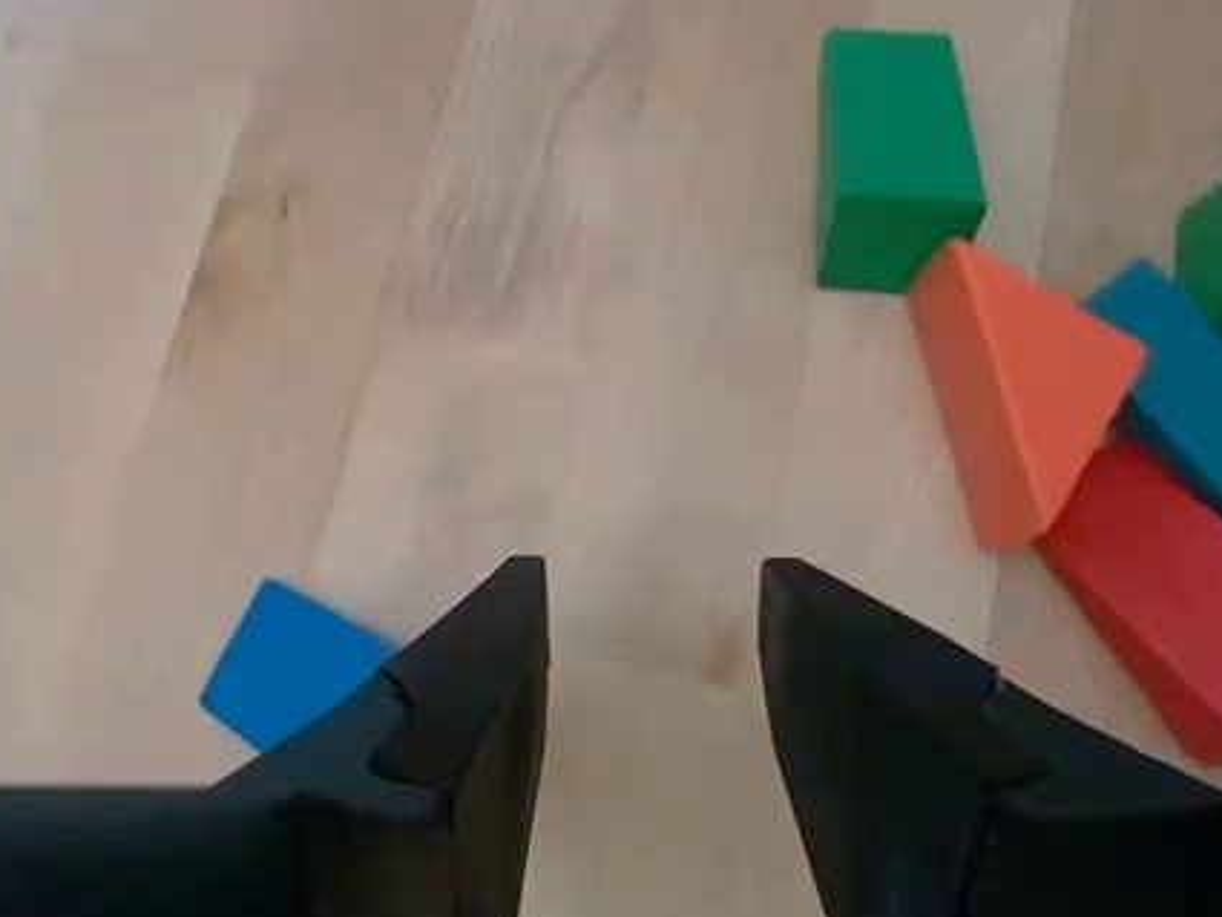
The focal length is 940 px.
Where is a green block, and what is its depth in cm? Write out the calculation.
Location: (898, 156)
Edges: (821, 160), (977, 163)
Size in pixels = √((977 - 821)² + (163 - 160)²) = 156 px
Real size ≈ 3.1 cm
Distance from the camera = focal length × real size / size in pixels = 940 × 3.1 / 156 = 18.7 cm
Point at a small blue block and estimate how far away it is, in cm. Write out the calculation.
Location: (297, 659)
Edges: (257, 745), (332, 609)
Size in pixels = √((332 - 257)² + (745 - 609)²) = 155 px
Real size ≈ 3.1 cm
Distance from the camera = focal length × real size / size in pixels = 940 × 3.1 / 155 = 18.8 cm
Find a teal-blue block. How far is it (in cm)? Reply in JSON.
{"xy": [1211, 418], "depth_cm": 18.1}
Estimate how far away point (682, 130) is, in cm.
21.5
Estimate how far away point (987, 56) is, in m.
0.21
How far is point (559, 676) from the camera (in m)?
0.19
